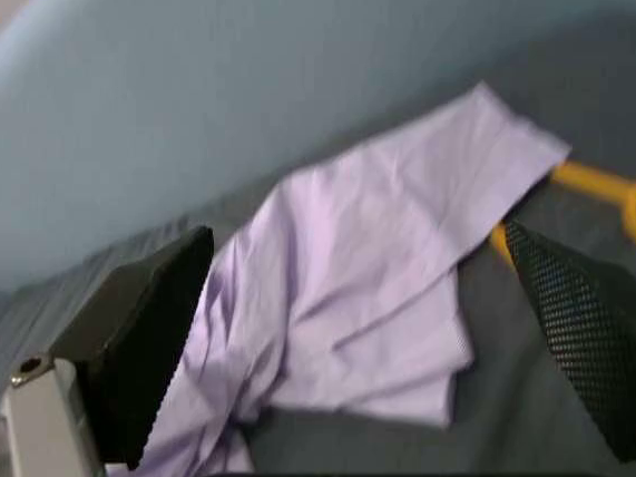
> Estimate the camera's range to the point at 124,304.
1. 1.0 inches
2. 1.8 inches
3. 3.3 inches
3
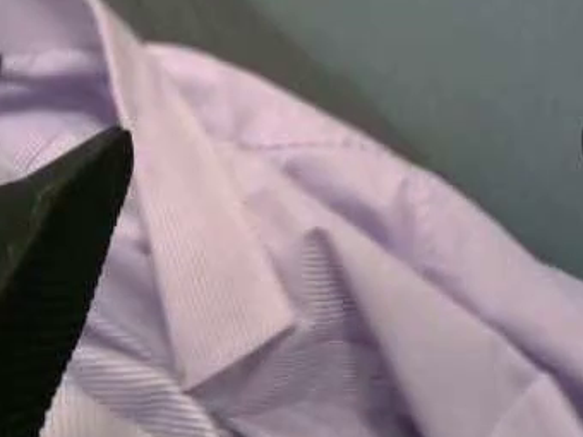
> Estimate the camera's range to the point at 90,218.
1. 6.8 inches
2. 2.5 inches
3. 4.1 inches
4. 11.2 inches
3
